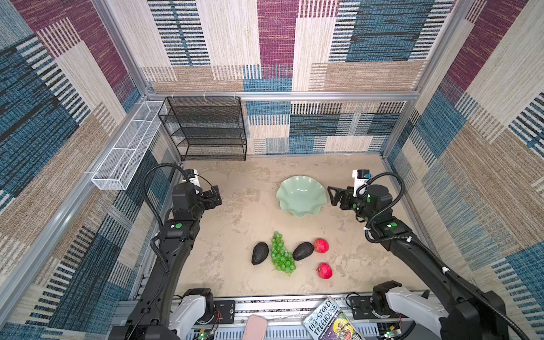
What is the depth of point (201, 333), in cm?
72.0
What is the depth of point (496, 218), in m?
0.645
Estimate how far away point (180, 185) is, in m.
0.602
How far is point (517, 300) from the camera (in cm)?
60.0
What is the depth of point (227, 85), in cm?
94.3
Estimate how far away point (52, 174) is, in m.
0.551
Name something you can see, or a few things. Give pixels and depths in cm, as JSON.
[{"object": "black wire shelf rack", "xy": [202, 128], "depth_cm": 112.5}, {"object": "pink phone", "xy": [256, 327], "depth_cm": 70.1}, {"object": "treehouse book", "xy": [328, 321], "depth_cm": 70.9}]
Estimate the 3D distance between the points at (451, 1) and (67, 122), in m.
1.265
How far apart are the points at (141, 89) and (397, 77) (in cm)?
109.6
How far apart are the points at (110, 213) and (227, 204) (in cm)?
44.8
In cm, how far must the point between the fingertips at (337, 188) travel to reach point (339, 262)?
30.0
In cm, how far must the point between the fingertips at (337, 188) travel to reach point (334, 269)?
31.7
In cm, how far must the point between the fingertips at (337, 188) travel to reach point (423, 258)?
36.6
